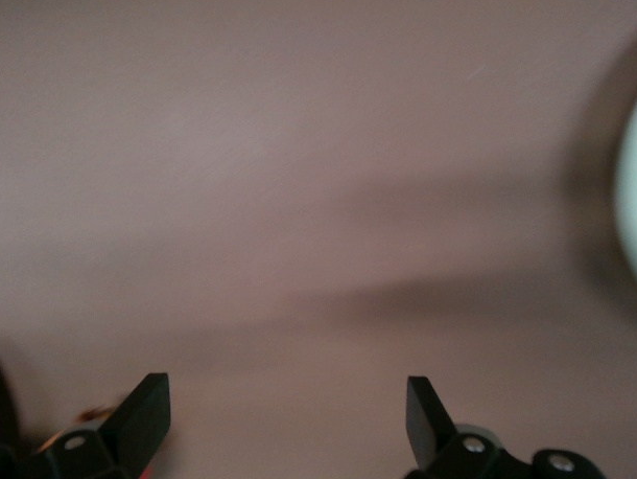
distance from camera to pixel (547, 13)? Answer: The depth is 9.2 inches.
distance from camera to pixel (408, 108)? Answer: The depth is 10.1 inches.
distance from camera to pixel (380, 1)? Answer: The depth is 9.7 inches.
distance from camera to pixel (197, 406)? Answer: The depth is 12.7 inches.
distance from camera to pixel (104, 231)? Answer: The depth is 12.0 inches.
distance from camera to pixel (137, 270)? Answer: The depth is 12.0 inches.
